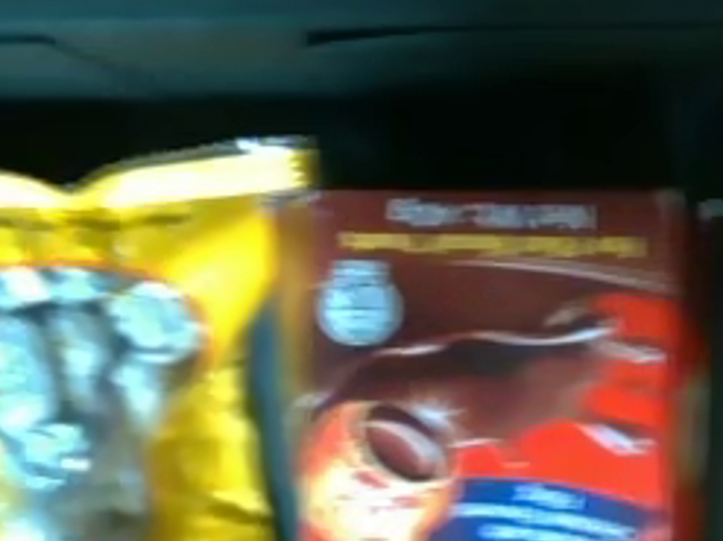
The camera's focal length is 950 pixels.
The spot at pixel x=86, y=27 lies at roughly 15.3 centimetres from the camera.
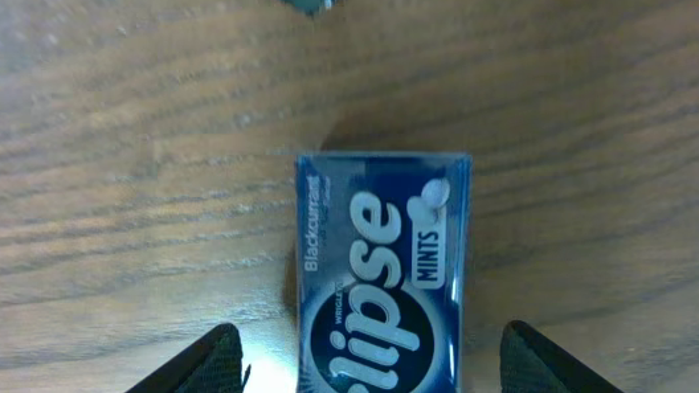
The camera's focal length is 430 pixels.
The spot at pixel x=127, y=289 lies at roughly 12.4 centimetres from the camera.
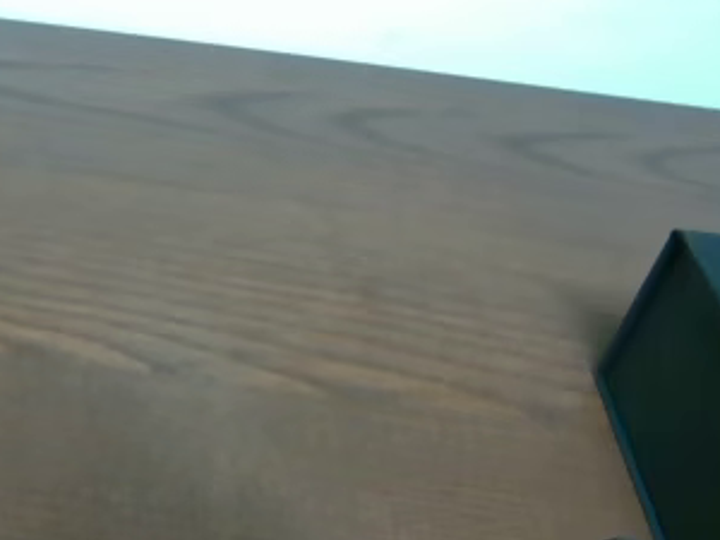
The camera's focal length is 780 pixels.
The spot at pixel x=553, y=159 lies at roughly 53.8 centimetres from the camera.
